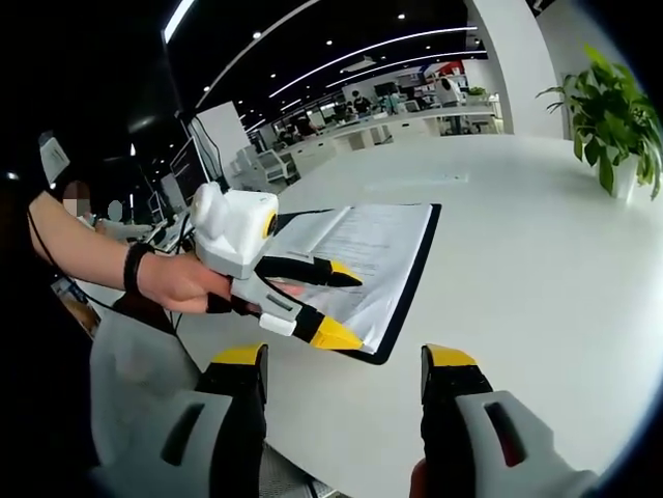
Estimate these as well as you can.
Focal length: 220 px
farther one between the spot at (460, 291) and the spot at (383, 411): The spot at (460, 291)
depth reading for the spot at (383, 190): 0.527 meters
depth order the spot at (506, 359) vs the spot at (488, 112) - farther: The spot at (488, 112)
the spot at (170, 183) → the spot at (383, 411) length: 6.127 meters
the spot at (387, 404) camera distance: 0.157 meters
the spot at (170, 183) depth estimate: 4.063 meters
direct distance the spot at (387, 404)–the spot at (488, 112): 2.539 meters
